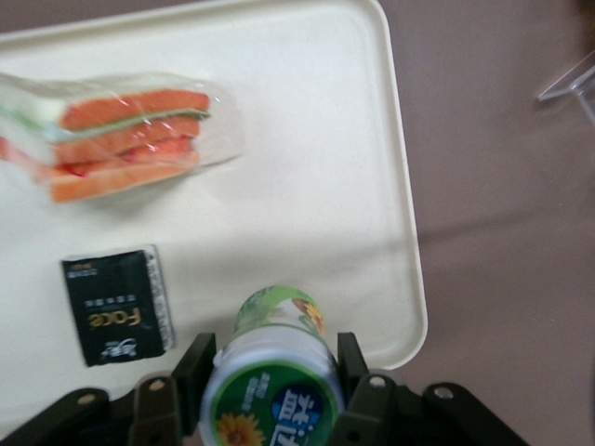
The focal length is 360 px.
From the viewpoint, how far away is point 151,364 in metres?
0.27

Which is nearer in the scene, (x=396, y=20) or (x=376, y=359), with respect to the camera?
(x=396, y=20)

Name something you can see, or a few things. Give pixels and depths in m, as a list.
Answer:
- tray (308, 121): 0.247 m
- green gum (273, 371): 0.122 m
- wrapped sandwich (121, 139): 0.174 m
- black packet (119, 304): 0.232 m

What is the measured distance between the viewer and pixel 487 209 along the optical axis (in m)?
0.26

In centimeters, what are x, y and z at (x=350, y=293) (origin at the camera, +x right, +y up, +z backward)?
(3.5, -5.1, -26.2)

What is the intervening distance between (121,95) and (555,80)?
0.28 m

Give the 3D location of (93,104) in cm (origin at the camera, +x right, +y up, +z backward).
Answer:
(-9.2, 5.3, -15.8)

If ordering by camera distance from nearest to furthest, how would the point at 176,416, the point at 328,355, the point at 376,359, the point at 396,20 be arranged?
the point at 176,416
the point at 328,355
the point at 396,20
the point at 376,359

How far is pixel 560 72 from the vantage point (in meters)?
0.25

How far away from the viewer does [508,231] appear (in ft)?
0.86

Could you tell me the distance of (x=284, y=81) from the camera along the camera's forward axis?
9.59 inches

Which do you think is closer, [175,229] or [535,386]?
[175,229]

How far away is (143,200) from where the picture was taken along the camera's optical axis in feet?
0.82

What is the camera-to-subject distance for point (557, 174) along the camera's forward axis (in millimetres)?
259

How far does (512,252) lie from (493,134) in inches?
3.49

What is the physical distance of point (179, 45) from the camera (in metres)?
0.24

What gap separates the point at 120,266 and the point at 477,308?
256 millimetres

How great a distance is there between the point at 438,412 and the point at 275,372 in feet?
0.17
